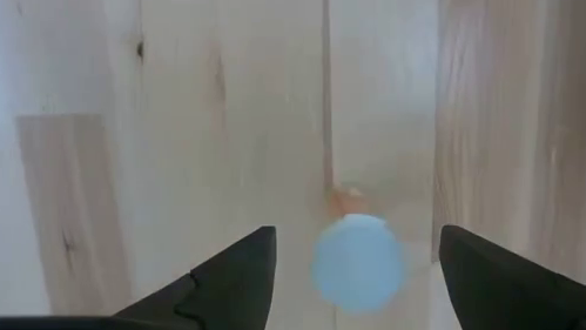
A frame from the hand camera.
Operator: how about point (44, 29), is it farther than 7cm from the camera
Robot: Yes.
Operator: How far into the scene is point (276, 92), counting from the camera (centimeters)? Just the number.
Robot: 15.9
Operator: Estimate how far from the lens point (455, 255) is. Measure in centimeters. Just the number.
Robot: 9.1
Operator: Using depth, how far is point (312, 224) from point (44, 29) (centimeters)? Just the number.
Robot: 13.6
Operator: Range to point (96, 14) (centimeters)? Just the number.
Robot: 15.9
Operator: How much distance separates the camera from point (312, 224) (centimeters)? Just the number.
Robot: 16.8
